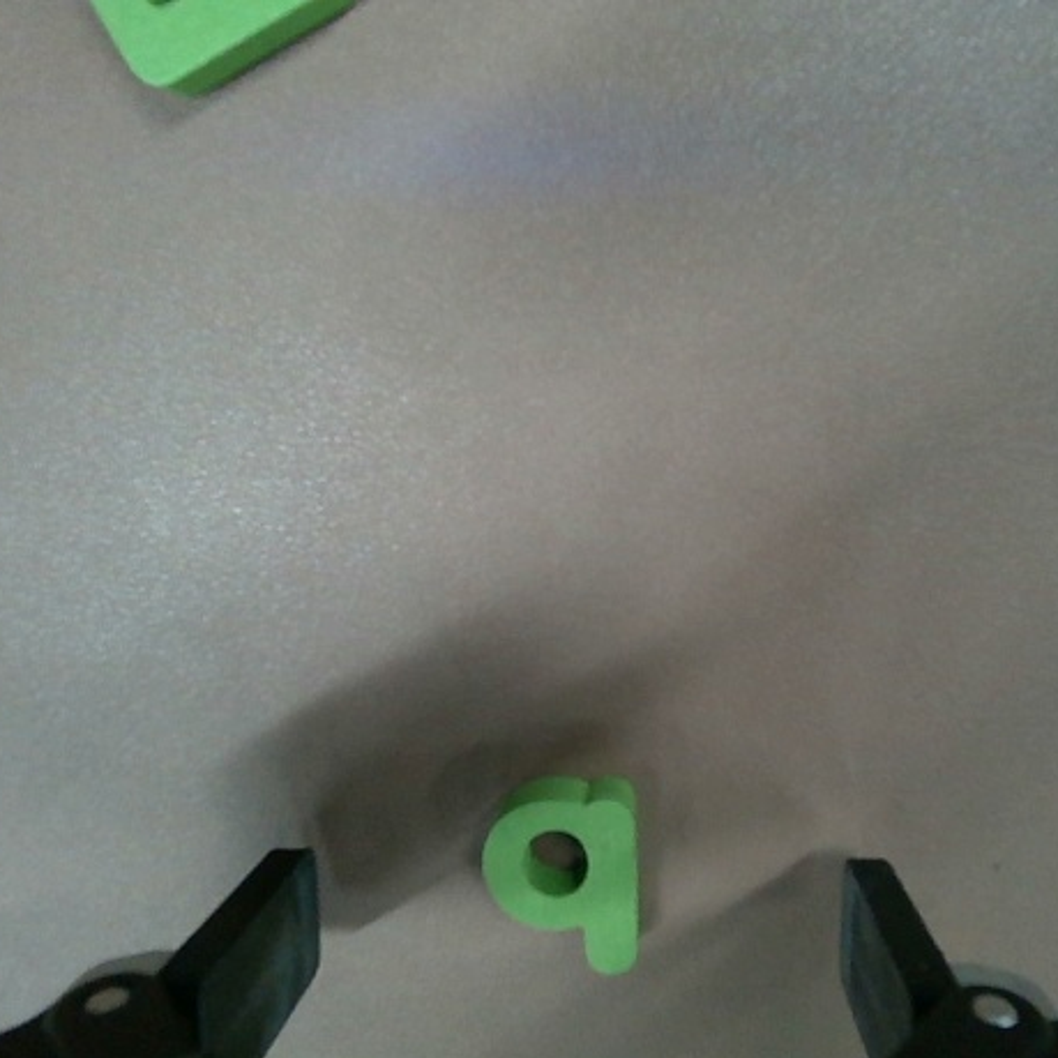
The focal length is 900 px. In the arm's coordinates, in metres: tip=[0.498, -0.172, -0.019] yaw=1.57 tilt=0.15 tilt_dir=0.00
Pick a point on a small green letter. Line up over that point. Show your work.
Small green letter: at (565, 863)
Going straight down, the gripper lands at: (580, 900)
Error right in the image: about -0.001 m
Error up in the image: about 0.016 m
Image right, in the arm's axes = (cos(yaw), sin(yaw)) = (cos(1.57), sin(1.57)) = (0.001, 1.000)
Image up, in the arm's axes = (-sin(yaw), cos(yaw)) = (-1.000, 0.001)
Move = error right * image right + error up * image up = -0.001 * (0.001, 1.000) + 0.016 * (-1.000, 0.001) = (-0.016, -0.001) m
Target = tip + move = (0.498, -0.172) + (-0.016, -0.001) = (0.482, -0.173) m
Length of the move = sqrt((-0.016)^2 + (-0.001)^2) = 0.016 m
Already lined up (within 0.02 m)? 0.016 < 0.02, so yes
